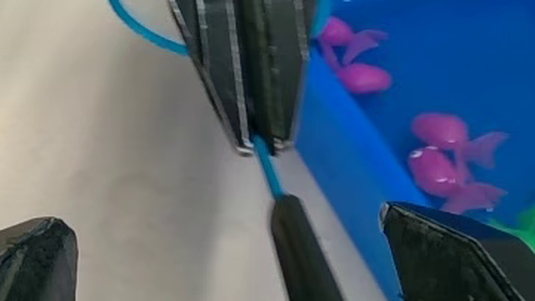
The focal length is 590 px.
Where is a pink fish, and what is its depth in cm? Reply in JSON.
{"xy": [443, 180], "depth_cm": 23.3}
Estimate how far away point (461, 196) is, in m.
0.232
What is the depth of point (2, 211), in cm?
29.3
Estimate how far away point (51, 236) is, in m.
0.084
